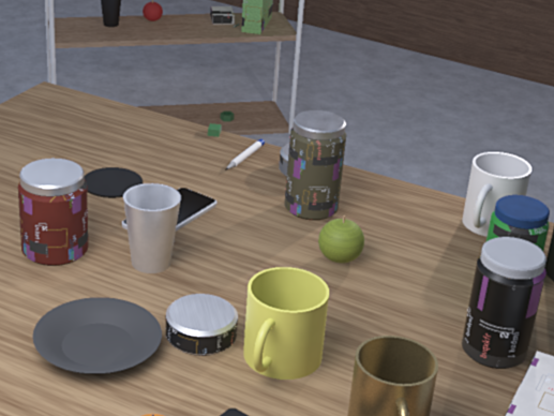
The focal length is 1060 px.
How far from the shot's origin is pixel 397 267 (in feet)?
4.71

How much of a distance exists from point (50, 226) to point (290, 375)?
0.37 metres

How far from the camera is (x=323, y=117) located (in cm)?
150.1

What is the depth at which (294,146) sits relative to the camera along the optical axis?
1488mm

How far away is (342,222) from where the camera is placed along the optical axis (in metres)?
1.42

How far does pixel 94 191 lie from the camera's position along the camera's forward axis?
1553mm

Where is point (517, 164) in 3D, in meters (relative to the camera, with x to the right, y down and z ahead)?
(0.341, -0.062, 1.541)

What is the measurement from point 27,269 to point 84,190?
0.13m

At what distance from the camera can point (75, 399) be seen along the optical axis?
1149 millimetres

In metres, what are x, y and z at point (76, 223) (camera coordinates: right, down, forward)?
(-0.258, 0.020, 1.359)

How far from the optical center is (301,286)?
4.093 ft

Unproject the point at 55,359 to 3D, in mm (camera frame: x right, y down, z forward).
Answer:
(-249, 170, 1181)

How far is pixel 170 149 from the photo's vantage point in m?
1.70

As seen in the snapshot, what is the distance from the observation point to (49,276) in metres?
1.36
